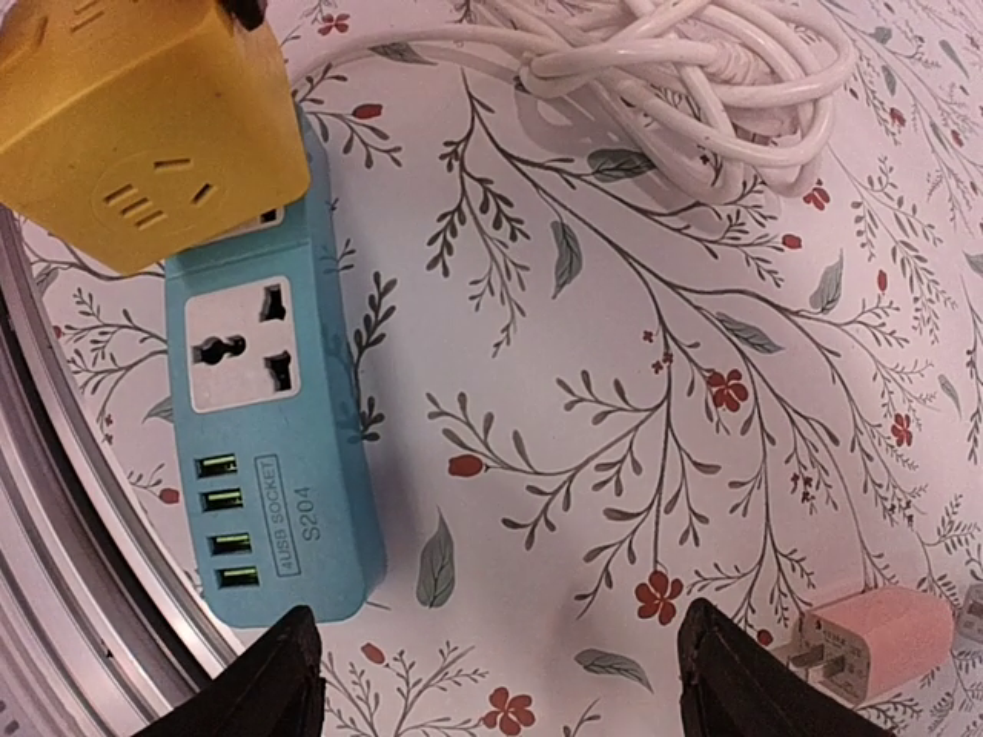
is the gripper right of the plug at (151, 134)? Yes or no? yes
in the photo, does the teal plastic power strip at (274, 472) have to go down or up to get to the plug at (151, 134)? up
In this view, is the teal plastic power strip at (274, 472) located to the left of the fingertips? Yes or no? yes
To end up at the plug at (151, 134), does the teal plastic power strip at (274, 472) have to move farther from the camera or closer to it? closer
